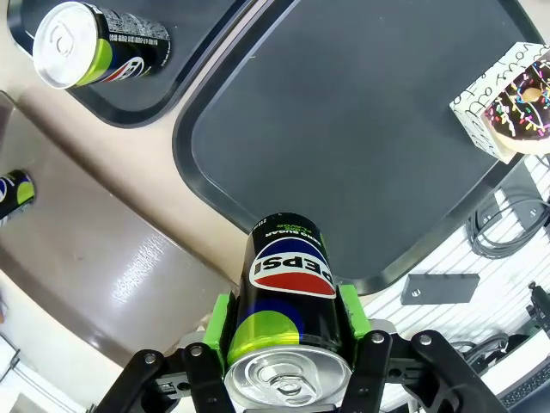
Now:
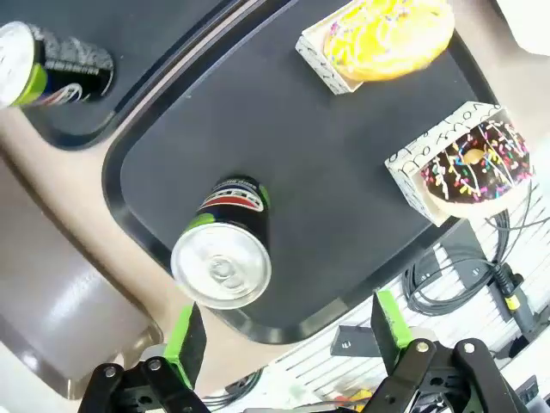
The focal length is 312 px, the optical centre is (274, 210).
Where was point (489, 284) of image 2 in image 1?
[546, 225]
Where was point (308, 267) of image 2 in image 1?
[385, 214]
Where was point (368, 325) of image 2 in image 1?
[434, 272]
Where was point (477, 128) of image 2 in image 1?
[531, 68]
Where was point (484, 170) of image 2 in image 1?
[545, 107]
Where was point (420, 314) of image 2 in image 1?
[483, 257]
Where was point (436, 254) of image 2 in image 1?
[495, 196]
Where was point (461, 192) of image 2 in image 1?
[527, 129]
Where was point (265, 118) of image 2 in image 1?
[333, 70]
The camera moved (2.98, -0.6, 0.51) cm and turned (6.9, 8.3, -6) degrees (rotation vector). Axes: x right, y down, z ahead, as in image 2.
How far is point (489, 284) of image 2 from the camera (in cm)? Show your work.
Same point in image 1: (546, 225)
Lens distortion: too large to triangulate
Depth by eye ≈ 48.3 cm
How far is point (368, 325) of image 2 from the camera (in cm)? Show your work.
Same point in image 1: (434, 272)
Lens distortion: too large to triangulate
Depth by eye ≈ 50.2 cm
